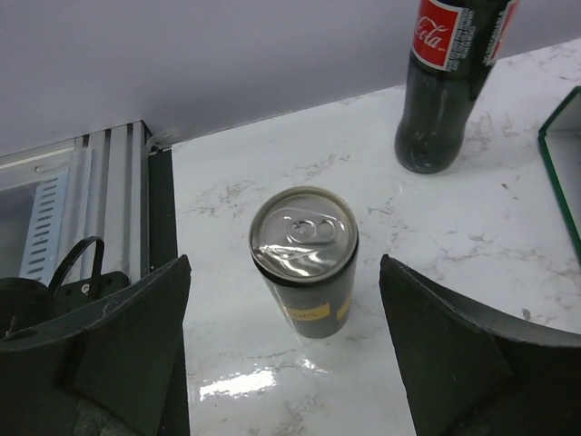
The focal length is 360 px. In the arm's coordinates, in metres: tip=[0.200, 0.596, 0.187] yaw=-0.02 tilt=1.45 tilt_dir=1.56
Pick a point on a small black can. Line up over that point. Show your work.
Small black can: pixel (303, 262)
Going straight down, the gripper lands at: (291, 294)
Gap right in the picture ≈ 0.007 m
Gap up in the picture ≈ 0.013 m
Picture right, in the arm's axes = (cos(yaw), sin(yaw)) = (cos(-0.02), sin(-0.02)) = (1.000, -0.020)
Picture up, in the arm's axes = (-sin(yaw), cos(yaw)) = (0.020, 1.000)
Move = gap right * picture right + gap up * picture up = 0.007 * (1.000, -0.020) + 0.013 * (0.020, 1.000) = (0.007, 0.013) m
Goal = tip + move = (0.200, 0.596) + (0.007, 0.013) = (0.207, 0.609) m
Distance to move = sqrt(0.007^2 + 0.013^2) = 0.015 m
Lined up to begin with (within 0.02 m)? 0.015 < 0.02, so yes
